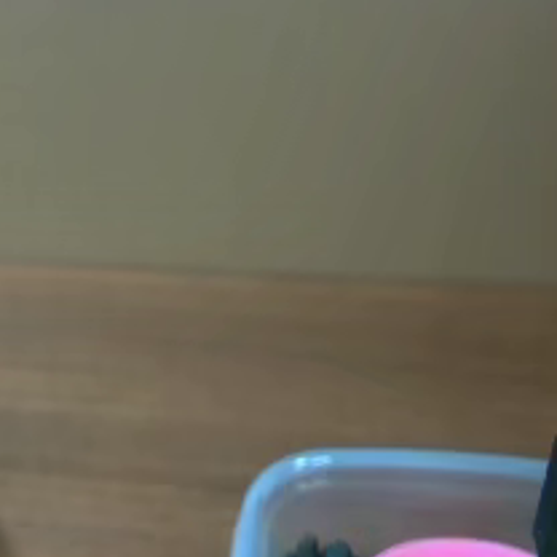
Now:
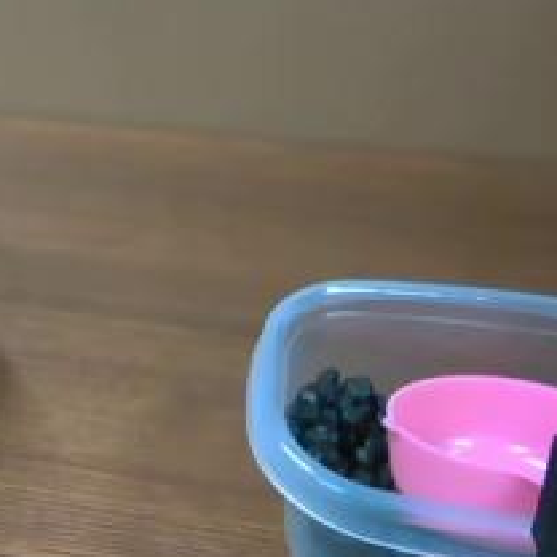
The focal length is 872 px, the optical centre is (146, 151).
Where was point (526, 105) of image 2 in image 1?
[489, 233]
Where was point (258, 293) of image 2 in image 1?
[243, 447]
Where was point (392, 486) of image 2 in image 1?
out of view
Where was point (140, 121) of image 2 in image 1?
[124, 264]
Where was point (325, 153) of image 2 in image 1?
[302, 288]
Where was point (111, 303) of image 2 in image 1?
[102, 465]
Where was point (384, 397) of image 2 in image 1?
out of view
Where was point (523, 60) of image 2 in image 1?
[483, 191]
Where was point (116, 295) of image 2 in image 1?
[107, 456]
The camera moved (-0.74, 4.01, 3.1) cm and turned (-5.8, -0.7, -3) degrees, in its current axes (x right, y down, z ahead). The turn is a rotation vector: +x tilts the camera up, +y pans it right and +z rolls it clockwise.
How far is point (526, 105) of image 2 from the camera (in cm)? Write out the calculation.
Same point in image 1: (489, 233)
Lens distortion: small
Without the rotation = (489, 233) rotated by (5.8, 0.7, 3) degrees = (497, 163)
Shift in y = 163 − 105 = 58 px
Pixels from centre = 163 − 151 = 12 px
Depth = (focal length × move down − pixels from centre × move ahead) / shift = (872 × 4.01 − 12 × 3.1) / 58 = (3496.72 − 37.2) / 58 = 3459.52 / 58 = 59.6 cm
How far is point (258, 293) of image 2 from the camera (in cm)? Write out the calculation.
Same point in image 1: (243, 447)
Lens distortion: small
Without the rotation = (243, 447) rotated by (5.8, 0.7, 3) degrees = (238, 357)
Shift in y = 357 − 293 = 64 px
Pixels from centre = 357 − 151 = 206 px
Depth = (focal length × move down − pixels from centre × move ahead) / shift = (872 × 4.01 − 206 × 3.1) / 64 = (3496.72 − 638.6) / 64 = 2858.12 / 64 = 44.7 cm
